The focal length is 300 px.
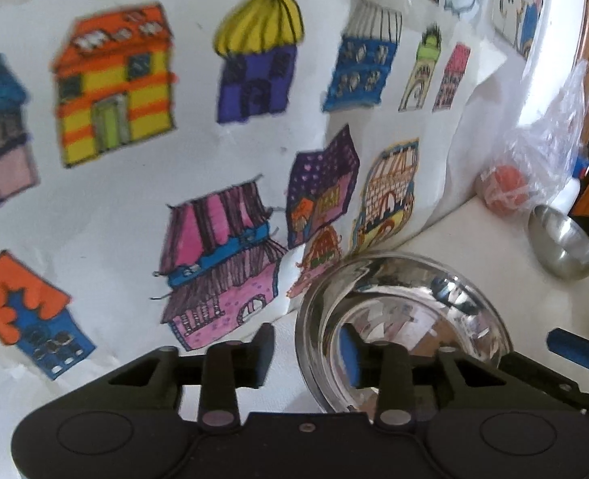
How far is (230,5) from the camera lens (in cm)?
7.7

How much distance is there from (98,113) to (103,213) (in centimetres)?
3.7

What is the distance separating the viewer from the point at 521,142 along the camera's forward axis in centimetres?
30.8

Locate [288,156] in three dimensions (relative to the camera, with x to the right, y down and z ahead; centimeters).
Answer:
(-0.3, -3.8, 13.7)

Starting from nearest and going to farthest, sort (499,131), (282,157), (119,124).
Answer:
(119,124), (282,157), (499,131)

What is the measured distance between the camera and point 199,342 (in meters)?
0.177

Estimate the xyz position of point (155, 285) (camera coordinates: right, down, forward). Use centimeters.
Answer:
(-6.5, 2.0, 12.9)

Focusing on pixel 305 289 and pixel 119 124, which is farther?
pixel 305 289

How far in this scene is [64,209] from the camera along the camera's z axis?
0.082 m

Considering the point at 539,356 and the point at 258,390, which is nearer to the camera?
the point at 258,390

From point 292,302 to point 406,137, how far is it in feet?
0.482

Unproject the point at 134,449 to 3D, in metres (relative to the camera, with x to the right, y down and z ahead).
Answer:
(-0.032, 0.040, 0.043)

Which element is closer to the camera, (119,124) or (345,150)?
(119,124)

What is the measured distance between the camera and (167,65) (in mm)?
79

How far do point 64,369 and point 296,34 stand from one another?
18.9 cm

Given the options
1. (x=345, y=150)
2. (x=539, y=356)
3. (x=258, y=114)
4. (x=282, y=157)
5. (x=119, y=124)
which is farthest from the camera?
(x=539, y=356)

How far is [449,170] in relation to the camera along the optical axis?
0.299 meters

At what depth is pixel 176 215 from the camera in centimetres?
11.7

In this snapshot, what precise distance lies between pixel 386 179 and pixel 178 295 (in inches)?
6.34

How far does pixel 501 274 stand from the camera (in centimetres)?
27.8

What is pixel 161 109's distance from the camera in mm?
88

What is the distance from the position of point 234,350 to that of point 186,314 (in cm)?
7.1

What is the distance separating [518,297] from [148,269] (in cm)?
33.4
